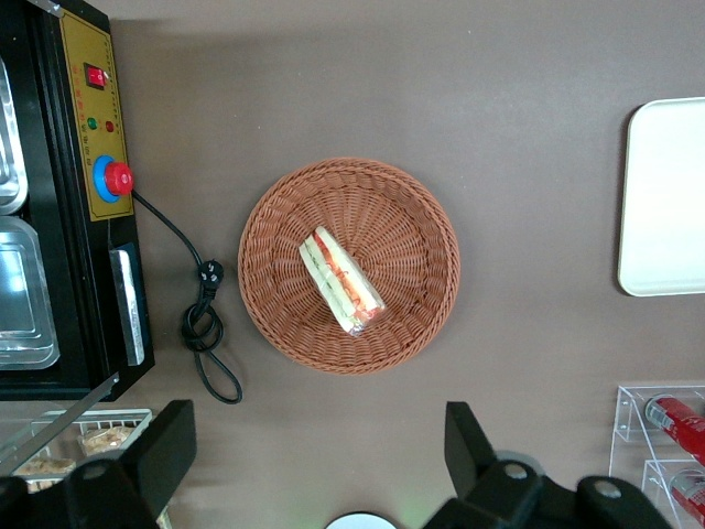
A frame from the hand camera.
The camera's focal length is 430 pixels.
Left of the end effector or right of it, where's the basket @ (380, 214)?
Answer: Right
Determine the axial distance between the fingertips and the basket @ (380, 214). Use centimeters.
Answer: Approx. 43.5cm
in gripper-cam coordinates, is the basket @ (380, 214) an up move or a down move?
Answer: Up
